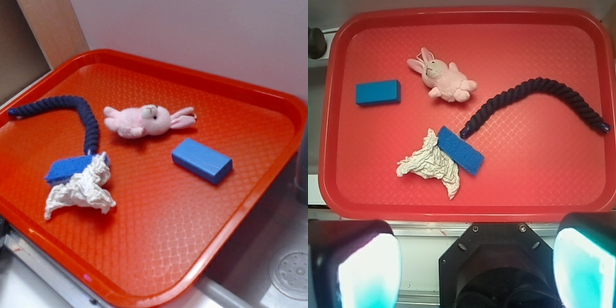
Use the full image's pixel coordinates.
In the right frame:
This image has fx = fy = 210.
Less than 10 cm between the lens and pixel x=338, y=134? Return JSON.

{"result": false}

